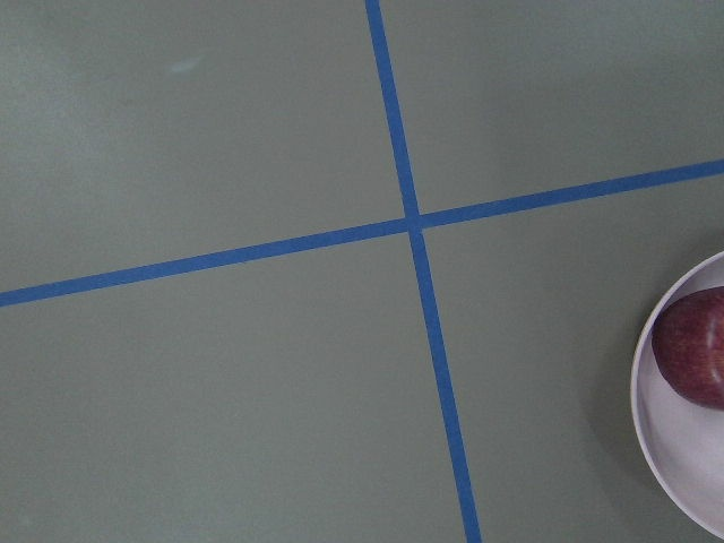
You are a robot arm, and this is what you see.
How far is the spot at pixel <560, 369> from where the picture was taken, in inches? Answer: 14.3 inches
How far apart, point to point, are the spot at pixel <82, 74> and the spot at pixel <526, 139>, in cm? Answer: 32.3 centimetres
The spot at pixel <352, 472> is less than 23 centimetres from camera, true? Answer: No
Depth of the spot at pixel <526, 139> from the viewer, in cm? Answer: 37.0 centimetres
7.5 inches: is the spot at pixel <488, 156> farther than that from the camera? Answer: Yes
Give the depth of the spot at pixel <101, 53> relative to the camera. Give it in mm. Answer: 379 millimetres
